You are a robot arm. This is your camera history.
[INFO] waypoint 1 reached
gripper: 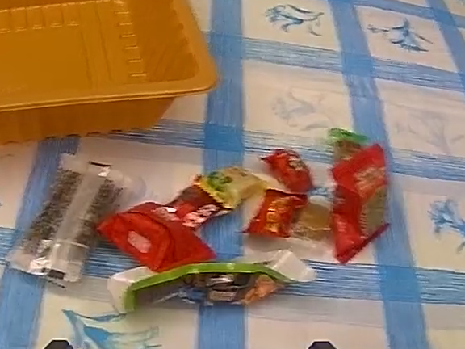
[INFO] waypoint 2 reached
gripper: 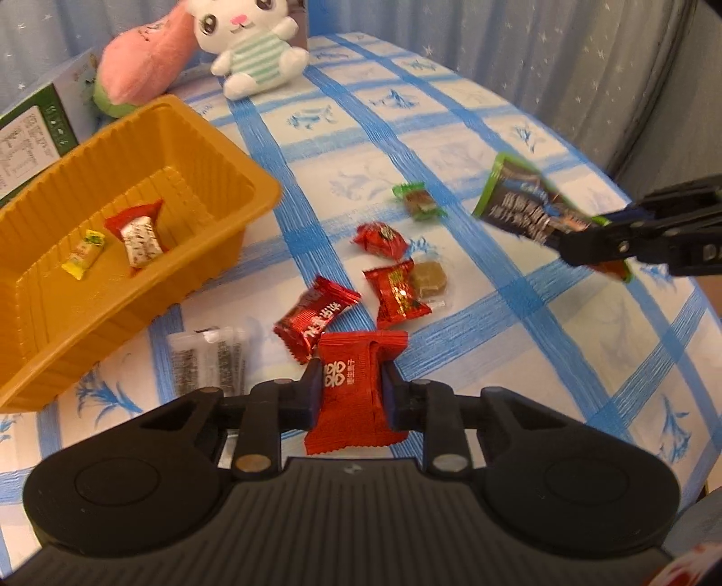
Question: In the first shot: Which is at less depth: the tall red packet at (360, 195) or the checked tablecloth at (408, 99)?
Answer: The tall red packet.

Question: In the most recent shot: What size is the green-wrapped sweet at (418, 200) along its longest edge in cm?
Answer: 3.7 cm.

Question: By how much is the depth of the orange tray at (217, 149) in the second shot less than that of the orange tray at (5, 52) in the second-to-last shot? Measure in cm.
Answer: 25.6 cm.

